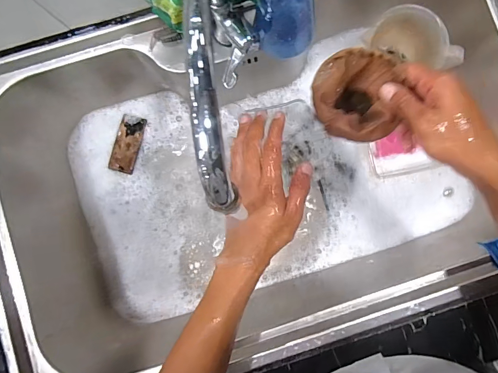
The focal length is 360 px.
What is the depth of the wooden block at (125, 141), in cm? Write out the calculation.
Opposite edges: (136, 117), (118, 172)
True size: about 10.9 cm
Size in pixels = sqrt((136 - 118)^2 + (172 - 117)^2) = 58 px
Depth = focal length * true size / size in pixels = 360 * 10.9 / 58 = 67.7 cm
